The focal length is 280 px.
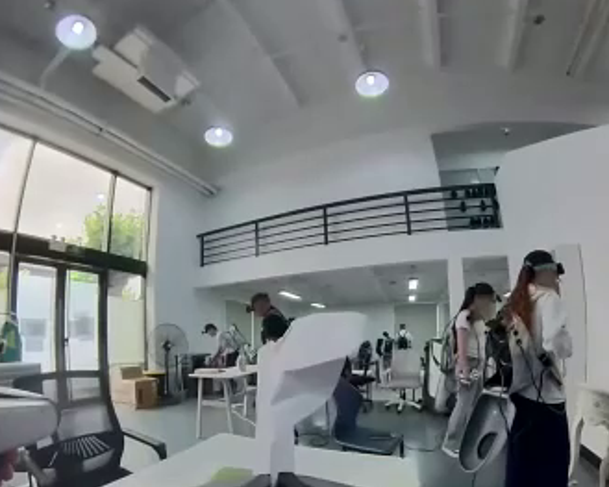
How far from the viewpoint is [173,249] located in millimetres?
6012

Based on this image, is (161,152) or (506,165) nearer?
(506,165)

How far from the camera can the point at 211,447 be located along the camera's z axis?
789 millimetres

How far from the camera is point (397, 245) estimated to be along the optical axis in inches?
201.49

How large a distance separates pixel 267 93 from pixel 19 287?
19.397ft

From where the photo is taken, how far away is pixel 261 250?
6243 mm

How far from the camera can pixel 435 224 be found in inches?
204.56

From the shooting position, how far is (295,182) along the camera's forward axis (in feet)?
21.149

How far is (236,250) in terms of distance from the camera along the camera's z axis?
255.06 inches

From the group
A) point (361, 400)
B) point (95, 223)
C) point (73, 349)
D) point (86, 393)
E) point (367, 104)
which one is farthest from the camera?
point (367, 104)

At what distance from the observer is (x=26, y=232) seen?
347.4cm

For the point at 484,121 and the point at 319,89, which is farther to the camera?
the point at 319,89

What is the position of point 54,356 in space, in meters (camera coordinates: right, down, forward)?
(-4.109, 1.543, 3.350)

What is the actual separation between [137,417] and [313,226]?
188.69 inches

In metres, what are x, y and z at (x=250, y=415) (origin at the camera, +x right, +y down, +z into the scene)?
(-0.788, 2.511, 3.578)

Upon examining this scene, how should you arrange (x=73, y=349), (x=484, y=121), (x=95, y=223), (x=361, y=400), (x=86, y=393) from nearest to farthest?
1. (x=86, y=393)
2. (x=361, y=400)
3. (x=73, y=349)
4. (x=95, y=223)
5. (x=484, y=121)

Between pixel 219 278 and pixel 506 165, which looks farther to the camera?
pixel 219 278

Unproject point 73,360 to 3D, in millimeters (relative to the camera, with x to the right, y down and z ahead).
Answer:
(-3972, 1715, 3616)

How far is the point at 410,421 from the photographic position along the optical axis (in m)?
3.187

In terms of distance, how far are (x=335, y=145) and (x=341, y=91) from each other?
123.5 centimetres

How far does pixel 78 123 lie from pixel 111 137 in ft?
2.340

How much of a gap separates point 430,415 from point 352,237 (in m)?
3.467

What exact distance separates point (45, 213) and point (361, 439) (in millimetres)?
5622
